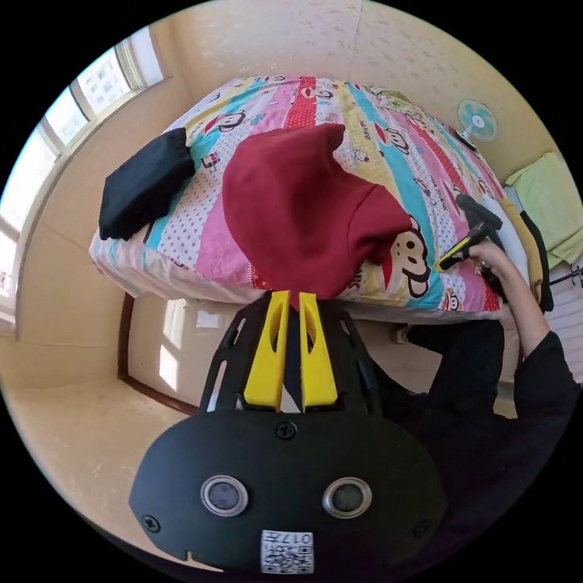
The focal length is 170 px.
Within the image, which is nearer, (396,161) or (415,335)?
(396,161)

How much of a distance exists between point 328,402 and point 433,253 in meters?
0.457

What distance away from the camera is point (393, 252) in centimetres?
31.1

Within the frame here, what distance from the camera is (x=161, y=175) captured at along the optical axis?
9.95 inches

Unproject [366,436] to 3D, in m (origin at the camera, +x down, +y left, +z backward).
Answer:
(0.046, -0.024, -0.043)

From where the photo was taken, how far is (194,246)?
0.991ft

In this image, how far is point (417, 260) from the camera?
31.5 cm

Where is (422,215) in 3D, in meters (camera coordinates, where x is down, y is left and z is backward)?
(-0.217, -0.341, -0.348)

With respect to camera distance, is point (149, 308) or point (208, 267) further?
point (149, 308)

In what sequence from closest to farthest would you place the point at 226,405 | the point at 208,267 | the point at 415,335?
the point at 226,405 < the point at 208,267 < the point at 415,335

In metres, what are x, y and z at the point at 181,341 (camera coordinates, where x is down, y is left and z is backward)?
(0.271, 0.682, -0.896)

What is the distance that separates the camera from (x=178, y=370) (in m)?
0.855

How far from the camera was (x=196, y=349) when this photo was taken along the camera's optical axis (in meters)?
0.891

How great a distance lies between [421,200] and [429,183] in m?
0.135

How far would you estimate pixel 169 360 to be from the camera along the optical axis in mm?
864

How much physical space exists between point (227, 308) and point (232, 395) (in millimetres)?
947

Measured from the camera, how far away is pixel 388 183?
35.7cm

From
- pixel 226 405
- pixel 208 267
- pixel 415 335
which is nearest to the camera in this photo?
pixel 226 405

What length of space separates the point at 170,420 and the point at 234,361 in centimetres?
119.1

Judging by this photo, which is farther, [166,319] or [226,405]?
[166,319]

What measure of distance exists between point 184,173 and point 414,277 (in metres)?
0.560

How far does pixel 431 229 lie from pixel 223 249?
50.8 centimetres

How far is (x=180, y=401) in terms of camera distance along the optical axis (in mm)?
806
